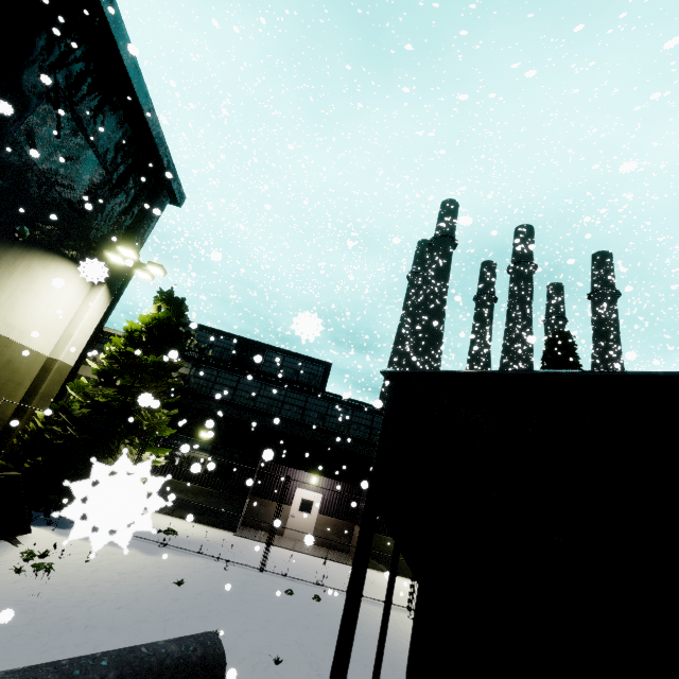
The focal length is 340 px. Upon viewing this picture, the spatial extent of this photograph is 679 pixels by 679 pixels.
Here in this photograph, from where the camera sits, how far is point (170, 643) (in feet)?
17.2

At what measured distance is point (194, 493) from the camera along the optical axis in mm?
16391

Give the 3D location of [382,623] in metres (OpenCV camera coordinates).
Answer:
(0.38, 2.51, 3.00)

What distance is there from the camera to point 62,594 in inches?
269

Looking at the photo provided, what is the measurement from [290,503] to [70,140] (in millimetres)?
18861

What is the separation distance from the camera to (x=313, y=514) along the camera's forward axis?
18750mm

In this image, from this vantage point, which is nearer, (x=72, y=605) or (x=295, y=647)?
(x=72, y=605)

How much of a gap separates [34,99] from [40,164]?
1947 millimetres

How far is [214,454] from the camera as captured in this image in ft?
56.6

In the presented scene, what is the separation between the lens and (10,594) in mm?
6348

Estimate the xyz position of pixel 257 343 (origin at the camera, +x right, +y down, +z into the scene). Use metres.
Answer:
(-5.47, 0.25, 22.58)

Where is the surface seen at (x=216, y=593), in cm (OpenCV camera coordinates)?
(-321, 666, 890)

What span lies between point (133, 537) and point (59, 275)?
1038 cm

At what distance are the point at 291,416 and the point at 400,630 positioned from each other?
1061 cm

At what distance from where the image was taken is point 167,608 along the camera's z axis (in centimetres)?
742

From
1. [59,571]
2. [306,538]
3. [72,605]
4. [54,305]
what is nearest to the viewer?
[306,538]

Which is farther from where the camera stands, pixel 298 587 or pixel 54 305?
pixel 54 305

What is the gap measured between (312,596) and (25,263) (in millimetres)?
14844

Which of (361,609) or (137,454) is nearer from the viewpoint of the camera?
(361,609)

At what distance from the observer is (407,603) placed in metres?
11.8

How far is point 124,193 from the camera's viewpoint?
1585 cm

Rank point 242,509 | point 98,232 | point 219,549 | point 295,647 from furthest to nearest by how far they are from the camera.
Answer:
1. point 242,509
2. point 98,232
3. point 219,549
4. point 295,647

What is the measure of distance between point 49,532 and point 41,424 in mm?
4070
